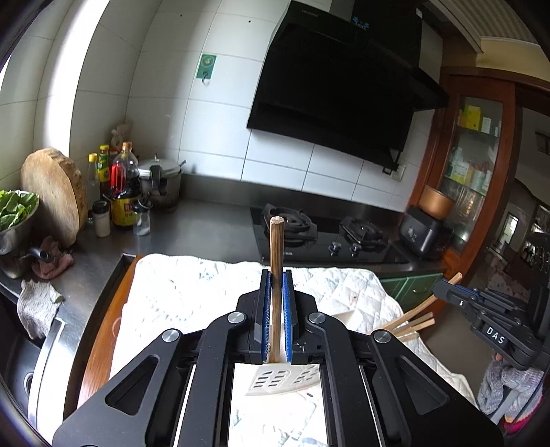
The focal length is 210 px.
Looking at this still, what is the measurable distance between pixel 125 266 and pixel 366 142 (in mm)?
1185

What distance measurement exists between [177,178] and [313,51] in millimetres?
820

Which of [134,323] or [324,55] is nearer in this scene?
[134,323]

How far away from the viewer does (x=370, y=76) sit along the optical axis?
79.2cm

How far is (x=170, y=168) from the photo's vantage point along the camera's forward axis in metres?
0.746

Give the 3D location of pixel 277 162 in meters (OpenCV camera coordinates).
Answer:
(-0.001, -0.298, 1.031)

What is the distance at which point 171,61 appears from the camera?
0.684 m

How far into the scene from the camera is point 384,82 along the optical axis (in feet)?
2.632

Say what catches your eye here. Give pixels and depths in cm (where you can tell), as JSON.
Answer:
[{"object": "wooden chopstick", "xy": [276, 247]}, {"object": "round chopping block", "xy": [55, 193]}, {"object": "white slotted utensil basket", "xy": [275, 379], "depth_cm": 23.1}]

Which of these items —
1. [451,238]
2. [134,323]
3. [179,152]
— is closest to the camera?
[134,323]

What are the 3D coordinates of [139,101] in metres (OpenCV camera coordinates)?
(-0.655, -0.572, 0.730)

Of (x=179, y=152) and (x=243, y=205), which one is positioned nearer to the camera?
(x=179, y=152)

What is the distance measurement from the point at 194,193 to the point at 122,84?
2.177ft

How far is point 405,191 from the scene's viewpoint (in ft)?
4.204

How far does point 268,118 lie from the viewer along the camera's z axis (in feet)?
2.823

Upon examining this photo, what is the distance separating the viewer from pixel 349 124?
92.8 cm

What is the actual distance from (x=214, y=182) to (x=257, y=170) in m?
0.222

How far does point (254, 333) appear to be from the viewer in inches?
2.93
